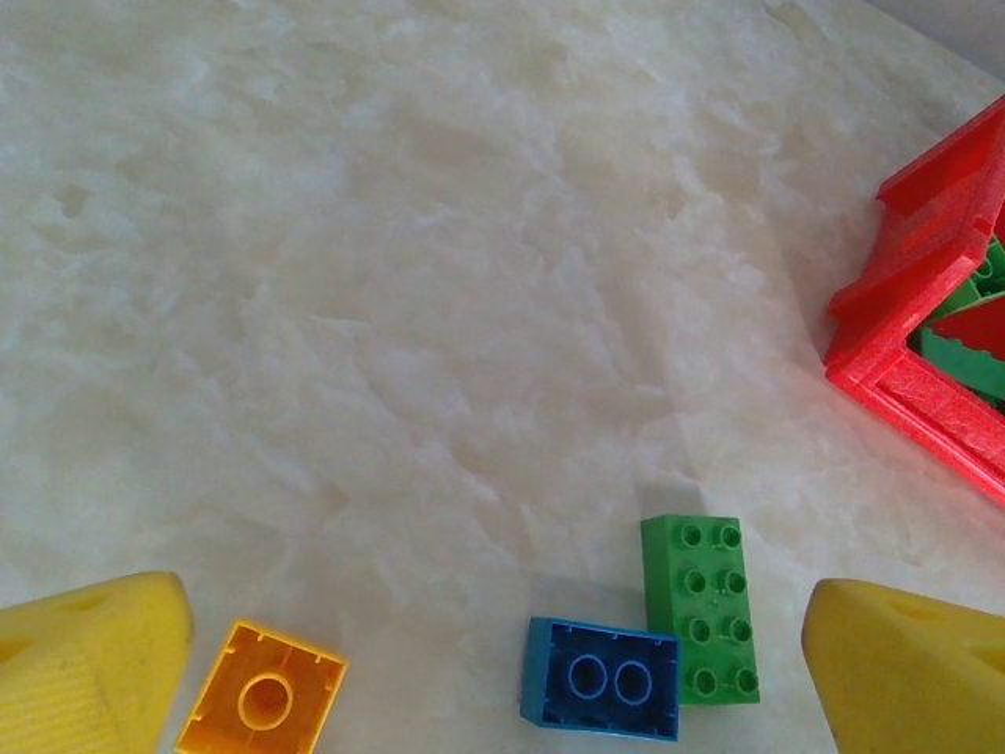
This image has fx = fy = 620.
<question>Is the green lego at pixel (693,553) narrow enough to fit between fingers that open to 8 centimeters?</question>
<answer>Yes.</answer>
<question>I need the blue lego at pixel (599,679) at the orange lego at pixel (270,690). Do I move it left or right in the picture?</question>
<answer>Left.</answer>
<question>To place the orange lego at pixel (270,690) at the green lego at pixel (693,553), which direction across the image would it travel, left or right?</question>
<answer>Right.</answer>
<question>If someone slid the green lego at pixel (693,553) over to the blue lego at pixel (599,679), would it travel up or down in the frame?</question>
<answer>Down.</answer>
